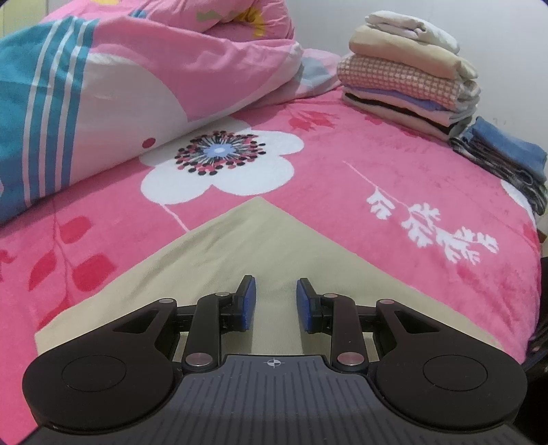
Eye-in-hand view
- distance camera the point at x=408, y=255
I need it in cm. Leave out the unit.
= 20.7
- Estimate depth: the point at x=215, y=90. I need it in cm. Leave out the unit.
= 34.1
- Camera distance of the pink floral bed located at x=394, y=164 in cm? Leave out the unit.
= 33.8
